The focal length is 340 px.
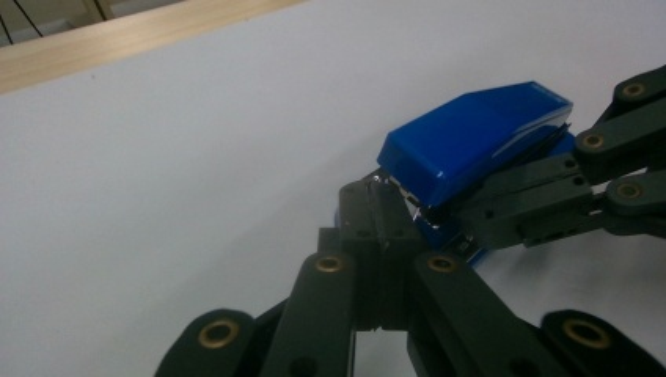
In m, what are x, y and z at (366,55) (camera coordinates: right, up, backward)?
(0.023, 0.091, -0.234)

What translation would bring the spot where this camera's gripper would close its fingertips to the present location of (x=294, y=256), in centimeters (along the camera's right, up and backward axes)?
(-2.5, -2.0, -2.6)

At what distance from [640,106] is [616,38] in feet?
0.739

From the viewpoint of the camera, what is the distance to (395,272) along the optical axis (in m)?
0.066

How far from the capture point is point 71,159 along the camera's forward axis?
0.163 metres

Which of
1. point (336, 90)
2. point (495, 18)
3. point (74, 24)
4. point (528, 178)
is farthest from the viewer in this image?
point (74, 24)

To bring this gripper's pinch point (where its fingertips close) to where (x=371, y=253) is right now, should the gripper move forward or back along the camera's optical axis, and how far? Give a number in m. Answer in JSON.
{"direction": "back", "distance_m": 0.048}

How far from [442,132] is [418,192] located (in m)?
0.022

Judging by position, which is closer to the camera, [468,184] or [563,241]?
[468,184]

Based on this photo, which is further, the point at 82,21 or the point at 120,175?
the point at 82,21

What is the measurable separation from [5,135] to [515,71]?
30.2cm

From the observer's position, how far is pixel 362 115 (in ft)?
0.642

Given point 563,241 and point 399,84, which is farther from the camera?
point 399,84

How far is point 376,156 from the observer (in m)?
0.177

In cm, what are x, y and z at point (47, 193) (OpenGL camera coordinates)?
(-12.7, -0.2, -15.1)

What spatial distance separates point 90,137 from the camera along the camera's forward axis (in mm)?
173

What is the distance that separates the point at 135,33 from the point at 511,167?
11.62 inches

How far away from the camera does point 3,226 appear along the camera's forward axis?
14.0cm

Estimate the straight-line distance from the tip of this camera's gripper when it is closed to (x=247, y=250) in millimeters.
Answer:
55

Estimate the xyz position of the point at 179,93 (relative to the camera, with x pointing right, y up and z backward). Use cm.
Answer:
(-9.0, 5.6, -19.8)

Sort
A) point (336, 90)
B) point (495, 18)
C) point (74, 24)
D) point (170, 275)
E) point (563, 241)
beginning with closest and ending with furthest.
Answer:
point (170, 275), point (563, 241), point (336, 90), point (495, 18), point (74, 24)

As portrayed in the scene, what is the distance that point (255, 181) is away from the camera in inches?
6.39

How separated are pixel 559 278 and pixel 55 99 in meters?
0.268

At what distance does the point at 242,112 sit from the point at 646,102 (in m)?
0.173

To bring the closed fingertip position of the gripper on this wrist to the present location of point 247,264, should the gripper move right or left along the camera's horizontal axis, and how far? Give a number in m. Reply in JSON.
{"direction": "left", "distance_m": 0.044}

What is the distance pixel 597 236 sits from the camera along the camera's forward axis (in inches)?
6.06

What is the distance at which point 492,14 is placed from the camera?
28.2cm
